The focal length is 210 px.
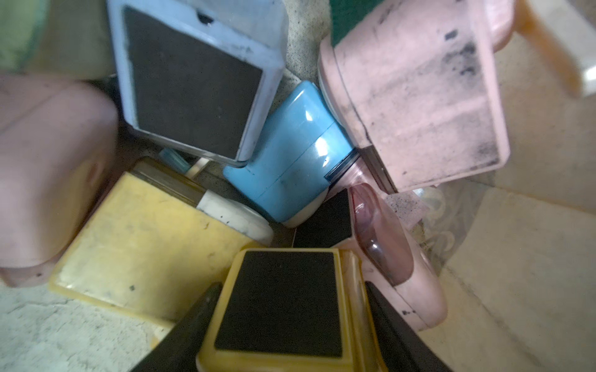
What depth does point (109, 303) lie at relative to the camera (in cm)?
7.9

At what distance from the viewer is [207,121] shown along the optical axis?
0.086 meters

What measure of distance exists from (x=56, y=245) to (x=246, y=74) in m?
0.089

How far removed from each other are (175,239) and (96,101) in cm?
5.7

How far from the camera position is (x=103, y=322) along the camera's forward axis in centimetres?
10.4

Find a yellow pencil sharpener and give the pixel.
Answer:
(280, 303)

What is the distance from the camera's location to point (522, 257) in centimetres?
9.6

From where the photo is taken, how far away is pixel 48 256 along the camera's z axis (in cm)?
7.6

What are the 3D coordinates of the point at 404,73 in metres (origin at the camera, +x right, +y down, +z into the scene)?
(0.044, -0.041, 0.084)

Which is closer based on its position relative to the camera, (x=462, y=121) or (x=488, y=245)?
(x=462, y=121)

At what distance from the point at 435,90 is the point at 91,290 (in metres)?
0.151

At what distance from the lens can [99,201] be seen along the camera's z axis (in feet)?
0.304

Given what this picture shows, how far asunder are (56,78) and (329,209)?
12.8cm

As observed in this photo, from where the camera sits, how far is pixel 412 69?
8.2 centimetres

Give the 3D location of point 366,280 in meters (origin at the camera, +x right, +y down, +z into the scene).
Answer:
(0.036, 0.046, 0.103)

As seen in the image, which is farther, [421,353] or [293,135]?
[293,135]

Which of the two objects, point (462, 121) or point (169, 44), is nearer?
point (169, 44)

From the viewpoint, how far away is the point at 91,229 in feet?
0.266
